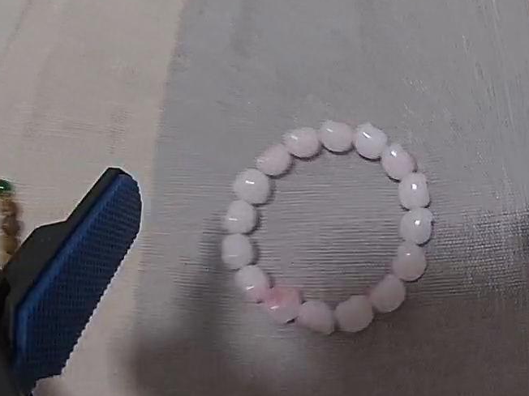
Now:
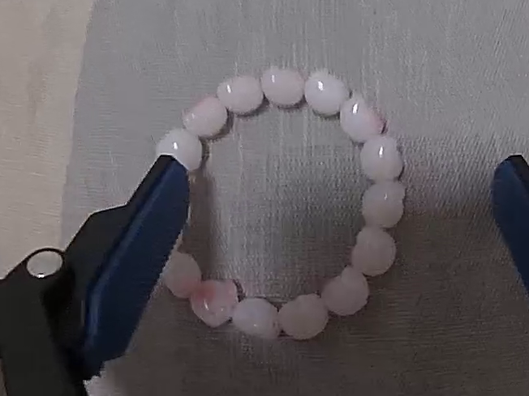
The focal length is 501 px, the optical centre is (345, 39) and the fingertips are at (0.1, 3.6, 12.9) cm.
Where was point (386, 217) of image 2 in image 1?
[418, 236]
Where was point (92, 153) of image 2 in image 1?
[174, 189]
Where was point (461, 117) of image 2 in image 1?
[477, 159]
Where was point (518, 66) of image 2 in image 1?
[521, 119]
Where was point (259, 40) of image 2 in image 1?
[315, 99]
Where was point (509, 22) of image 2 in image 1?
[514, 84]
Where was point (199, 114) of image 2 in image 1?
[268, 157]
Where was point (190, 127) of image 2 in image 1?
[261, 168]
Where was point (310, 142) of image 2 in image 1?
[357, 178]
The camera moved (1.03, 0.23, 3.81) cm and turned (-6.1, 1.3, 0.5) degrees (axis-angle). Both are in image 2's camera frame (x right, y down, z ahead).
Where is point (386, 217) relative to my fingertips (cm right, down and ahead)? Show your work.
Same point in image 1: (418, 236)
Lens distortion: too large to triangulate
Depth by eye ~ 11.6 cm
Right of the camera ~ 1.0 cm
Down from the camera ~ 4.3 cm
From the fingertips = (right, down, depth) - fingertips = (1.0, 4.3, 11.6) - (0.1, 3.6, 12.9) = (0.9, 0.7, -1.3) cm
Between the fingers? yes
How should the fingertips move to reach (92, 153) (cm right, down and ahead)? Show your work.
Same point in image 1: (174, 189)
Lens distortion: too large to triangulate
Depth by eye ~ 13.4 cm
Right of the camera ~ -7.6 cm
Down from the camera ~ 3.4 cm
From the fingertips = (right, down, depth) - fingertips = (-7.6, 3.4, 13.4) - (0.1, 3.6, 12.9) = (-7.7, -0.2, 0.5) cm
Between the fingers? no
